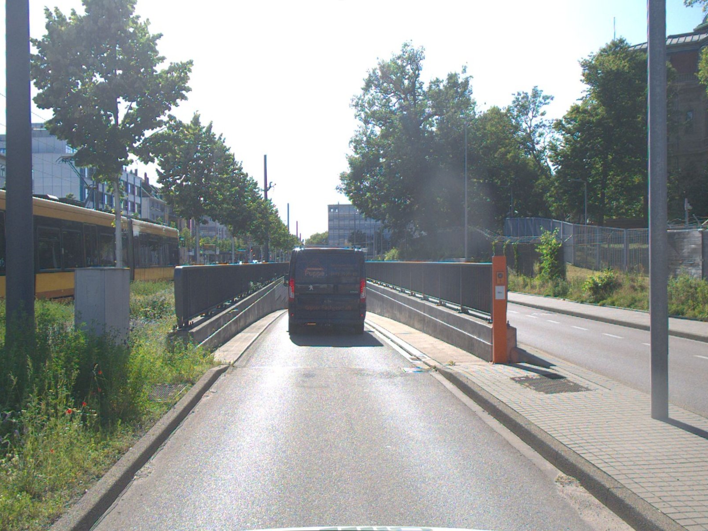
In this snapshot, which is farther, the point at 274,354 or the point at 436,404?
the point at 274,354

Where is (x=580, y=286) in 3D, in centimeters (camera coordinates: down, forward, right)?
(80, 2861, 902)

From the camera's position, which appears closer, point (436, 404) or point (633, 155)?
point (436, 404)

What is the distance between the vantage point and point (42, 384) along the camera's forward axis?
622 cm

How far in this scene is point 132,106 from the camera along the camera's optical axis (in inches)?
534

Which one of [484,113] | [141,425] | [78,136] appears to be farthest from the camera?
[484,113]

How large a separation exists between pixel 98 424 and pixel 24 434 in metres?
1.05

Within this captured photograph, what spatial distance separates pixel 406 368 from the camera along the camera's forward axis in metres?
11.6

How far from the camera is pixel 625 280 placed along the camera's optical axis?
2558 centimetres

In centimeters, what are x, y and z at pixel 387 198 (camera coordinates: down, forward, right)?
(-649, 7199, 342)

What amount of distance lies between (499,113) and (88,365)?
59455 millimetres

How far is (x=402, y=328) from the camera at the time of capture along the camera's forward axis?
20491mm

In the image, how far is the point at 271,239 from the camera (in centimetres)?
6339

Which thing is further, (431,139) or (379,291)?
(431,139)

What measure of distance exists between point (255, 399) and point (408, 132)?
205 ft

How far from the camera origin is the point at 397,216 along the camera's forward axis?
226 ft

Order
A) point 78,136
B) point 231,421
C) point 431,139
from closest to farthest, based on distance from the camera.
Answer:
point 231,421 < point 78,136 < point 431,139

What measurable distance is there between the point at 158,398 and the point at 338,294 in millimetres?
10625

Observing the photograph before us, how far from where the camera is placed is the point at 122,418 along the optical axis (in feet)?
21.9

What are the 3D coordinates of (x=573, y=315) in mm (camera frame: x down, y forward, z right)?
(1510, 22663, 6896)

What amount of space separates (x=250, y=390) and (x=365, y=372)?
8.55ft

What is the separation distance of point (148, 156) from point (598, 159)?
4759cm

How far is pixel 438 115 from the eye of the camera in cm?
6702
